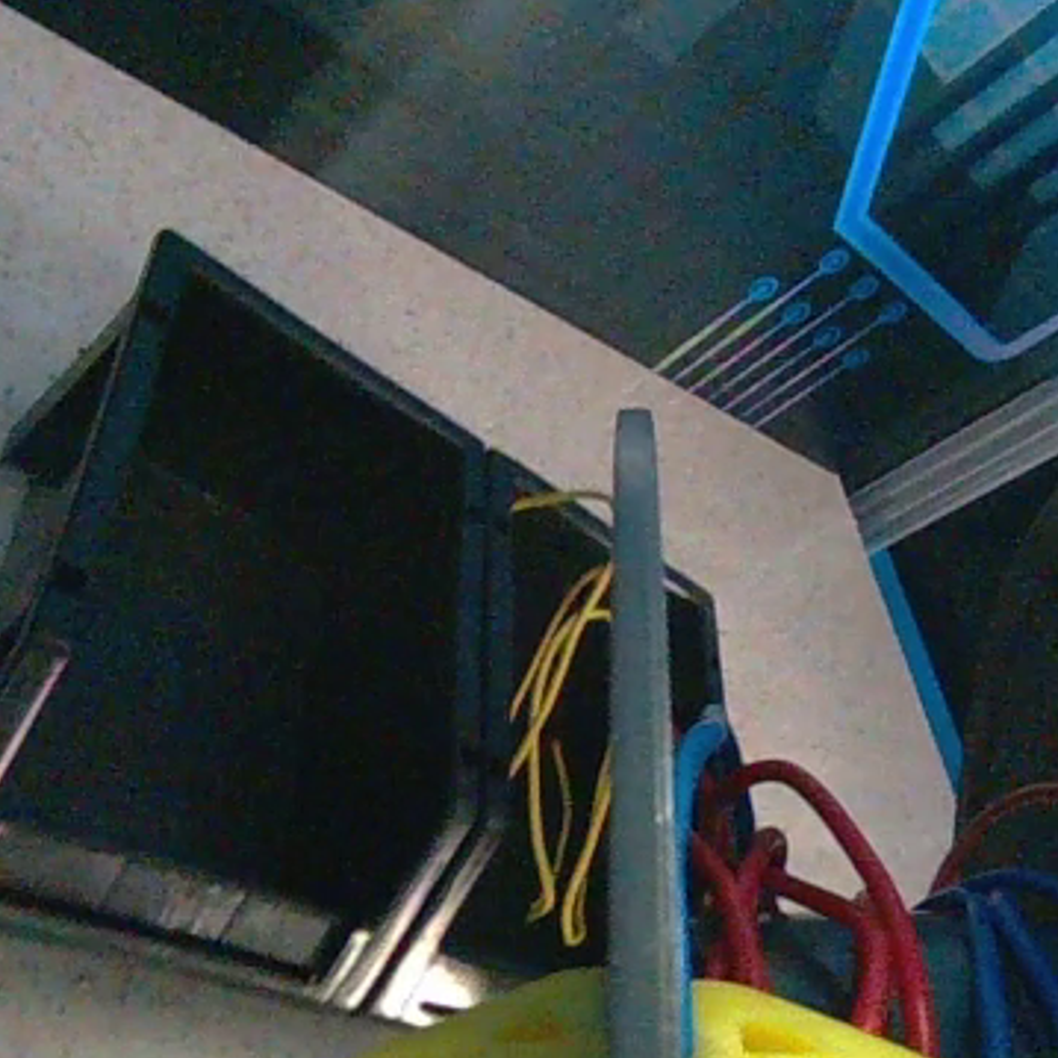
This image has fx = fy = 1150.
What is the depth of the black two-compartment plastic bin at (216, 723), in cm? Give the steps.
Physical size ≈ 18.0 cm
Edge pixels: (220, 973), (357, 363)
Size in the image = √((357 - 220)² + (973 - 363)²) = 625 px
Depth = focal length × physical size / size in the image = 1150 × 18.0 / 625 = 33.1 cm
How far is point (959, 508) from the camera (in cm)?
88.5
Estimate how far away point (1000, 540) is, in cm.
86.1
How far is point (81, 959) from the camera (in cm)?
28.7
